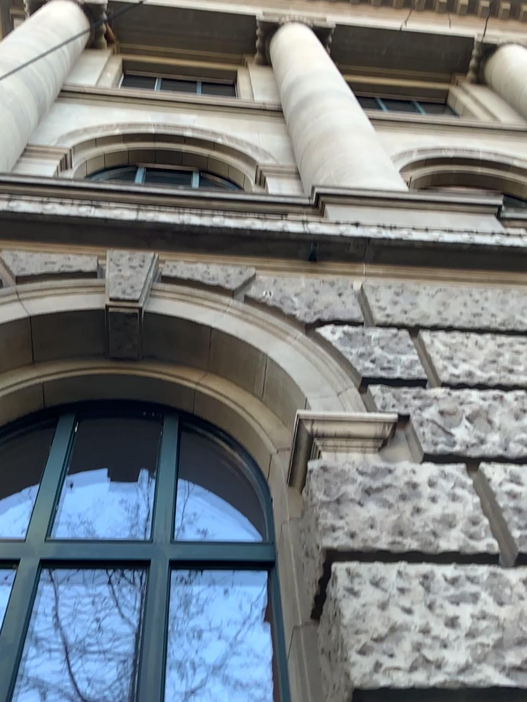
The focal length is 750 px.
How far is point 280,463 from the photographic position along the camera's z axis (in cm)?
356

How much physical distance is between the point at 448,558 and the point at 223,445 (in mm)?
1668

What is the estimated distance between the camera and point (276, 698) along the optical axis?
286 cm

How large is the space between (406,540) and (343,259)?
2.25 metres

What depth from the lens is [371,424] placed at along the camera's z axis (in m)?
3.22

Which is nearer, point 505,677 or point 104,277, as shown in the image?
point 505,677

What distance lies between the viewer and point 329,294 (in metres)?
4.20

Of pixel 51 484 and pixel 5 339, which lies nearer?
pixel 5 339

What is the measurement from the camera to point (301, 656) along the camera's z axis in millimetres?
2590

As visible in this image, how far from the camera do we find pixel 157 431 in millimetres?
4041

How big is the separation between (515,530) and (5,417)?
2.46 m

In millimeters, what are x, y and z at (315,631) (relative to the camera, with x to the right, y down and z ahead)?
(169, 914, 2469)

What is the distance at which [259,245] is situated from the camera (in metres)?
4.51

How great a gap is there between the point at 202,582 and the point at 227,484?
115cm

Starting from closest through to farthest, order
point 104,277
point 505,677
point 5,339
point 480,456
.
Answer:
point 505,677, point 480,456, point 5,339, point 104,277

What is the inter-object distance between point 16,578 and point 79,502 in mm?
1579

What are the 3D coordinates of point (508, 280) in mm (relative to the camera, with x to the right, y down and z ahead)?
(1485, -427, 4489)

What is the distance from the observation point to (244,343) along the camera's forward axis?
12.5 feet

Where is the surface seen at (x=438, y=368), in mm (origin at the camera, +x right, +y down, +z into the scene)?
(858, 85, 3658)

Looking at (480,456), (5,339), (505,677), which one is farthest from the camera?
(5,339)

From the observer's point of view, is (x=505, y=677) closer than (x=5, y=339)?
Yes

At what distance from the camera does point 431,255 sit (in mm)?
4612

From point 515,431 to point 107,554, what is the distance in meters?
1.85
